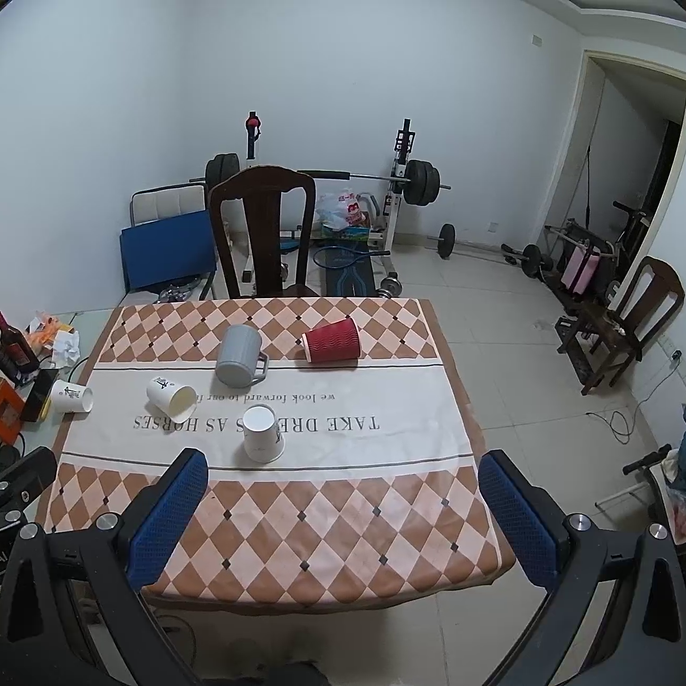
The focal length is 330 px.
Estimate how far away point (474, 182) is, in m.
2.201
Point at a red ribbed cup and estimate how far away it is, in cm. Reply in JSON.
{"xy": [334, 341], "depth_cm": 64.0}
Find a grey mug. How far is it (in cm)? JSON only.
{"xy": [240, 355], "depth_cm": 58.0}
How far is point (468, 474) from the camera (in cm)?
52.9
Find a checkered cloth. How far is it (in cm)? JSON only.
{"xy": [331, 544], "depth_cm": 43.6}
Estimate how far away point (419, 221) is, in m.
2.472
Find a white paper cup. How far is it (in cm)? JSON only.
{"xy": [175, 399], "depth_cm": 52.4}
